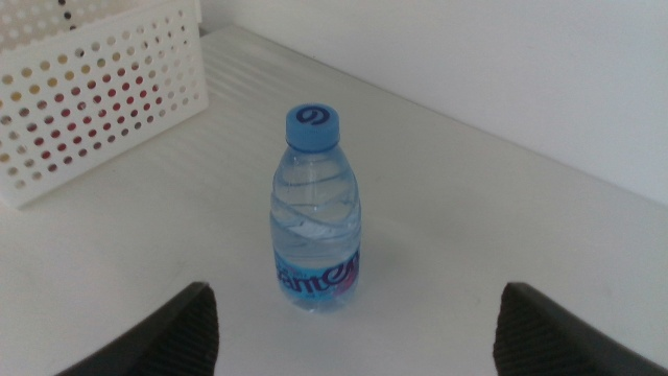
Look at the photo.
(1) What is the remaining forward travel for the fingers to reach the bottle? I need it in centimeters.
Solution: 16.2 cm
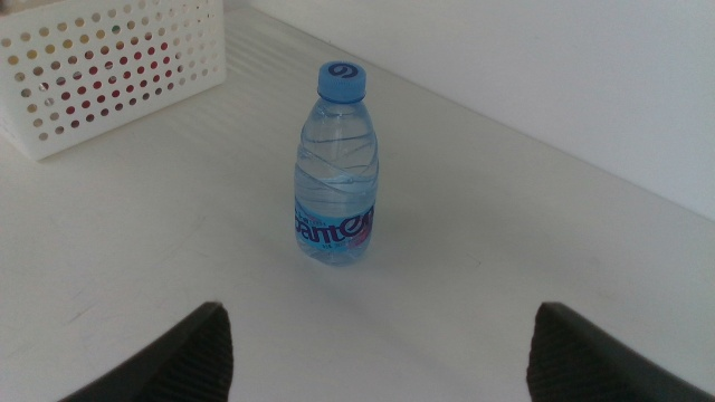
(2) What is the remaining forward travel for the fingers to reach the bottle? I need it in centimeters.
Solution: 23.2 cm
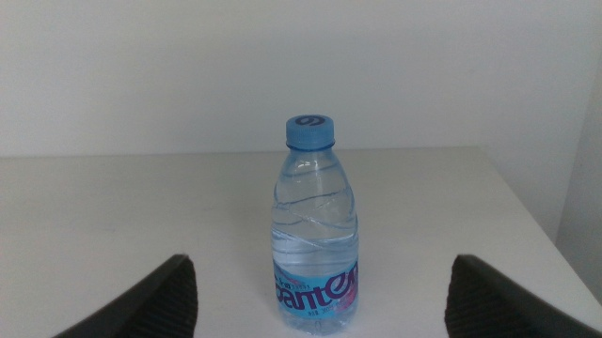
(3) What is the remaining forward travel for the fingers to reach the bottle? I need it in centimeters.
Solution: 14.4 cm
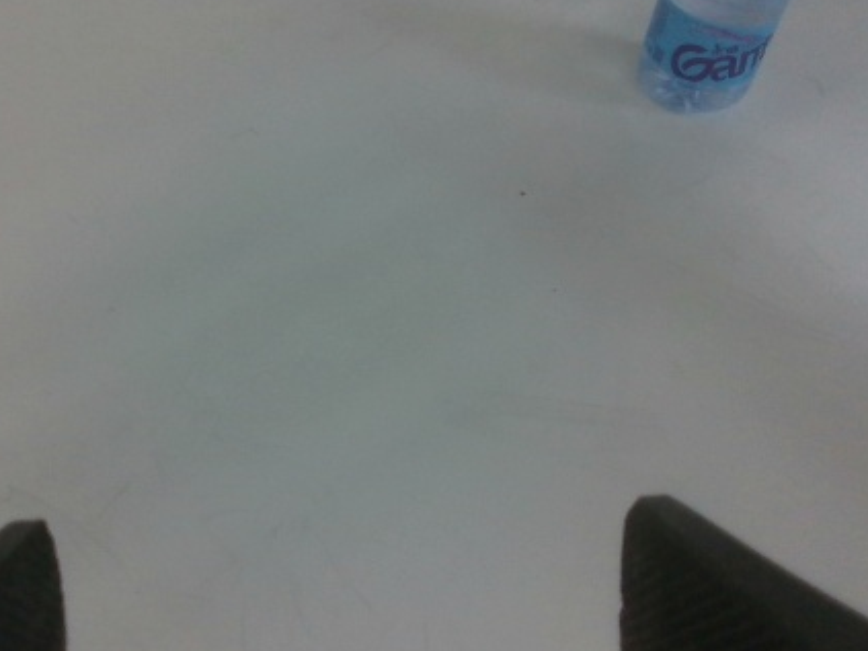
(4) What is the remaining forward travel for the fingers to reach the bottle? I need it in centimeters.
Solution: 39.7 cm
